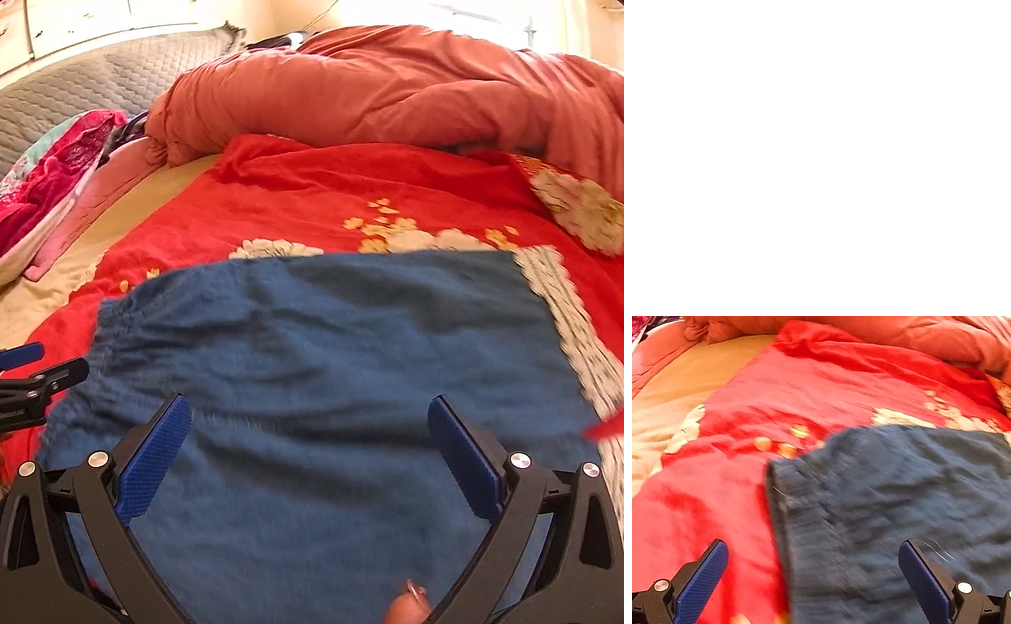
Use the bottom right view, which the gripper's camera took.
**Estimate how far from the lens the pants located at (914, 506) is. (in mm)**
That's 181 millimeters.

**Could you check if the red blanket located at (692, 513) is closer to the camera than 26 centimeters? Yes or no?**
yes

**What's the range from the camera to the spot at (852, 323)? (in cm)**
About 41.1 centimeters.

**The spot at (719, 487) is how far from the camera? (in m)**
The depth is 0.174 meters.

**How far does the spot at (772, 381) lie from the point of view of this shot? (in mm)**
297 millimeters, roughly.

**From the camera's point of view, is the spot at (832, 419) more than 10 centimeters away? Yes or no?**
yes

